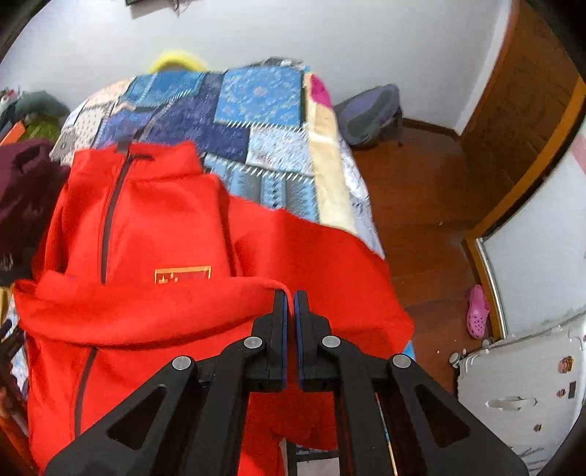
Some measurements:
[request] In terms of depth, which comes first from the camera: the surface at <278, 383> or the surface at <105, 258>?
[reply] the surface at <278, 383>
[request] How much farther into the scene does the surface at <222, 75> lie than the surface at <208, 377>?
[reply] roughly 351 mm
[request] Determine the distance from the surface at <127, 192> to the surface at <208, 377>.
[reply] roughly 235 mm
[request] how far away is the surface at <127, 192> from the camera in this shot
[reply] roughly 208 mm
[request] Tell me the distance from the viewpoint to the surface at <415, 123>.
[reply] roughly 1328 mm
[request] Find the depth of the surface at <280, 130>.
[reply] roughly 435 mm
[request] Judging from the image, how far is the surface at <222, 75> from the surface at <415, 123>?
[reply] roughly 1532 mm
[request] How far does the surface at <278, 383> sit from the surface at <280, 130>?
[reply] roughly 465 mm
